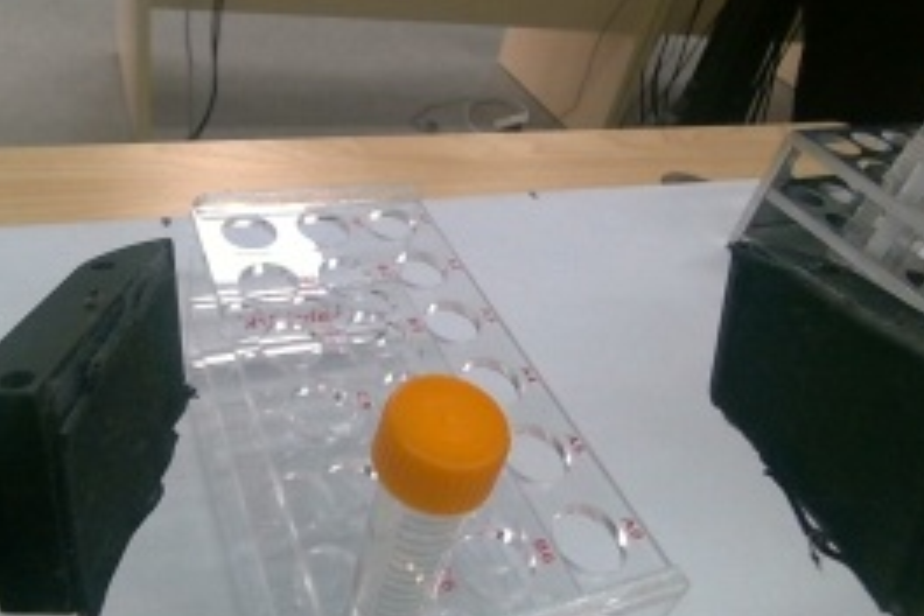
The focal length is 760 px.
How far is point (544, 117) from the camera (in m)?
2.11
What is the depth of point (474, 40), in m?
2.50
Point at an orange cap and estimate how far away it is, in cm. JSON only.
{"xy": [439, 446], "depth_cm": 11.6}
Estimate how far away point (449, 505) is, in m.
0.12
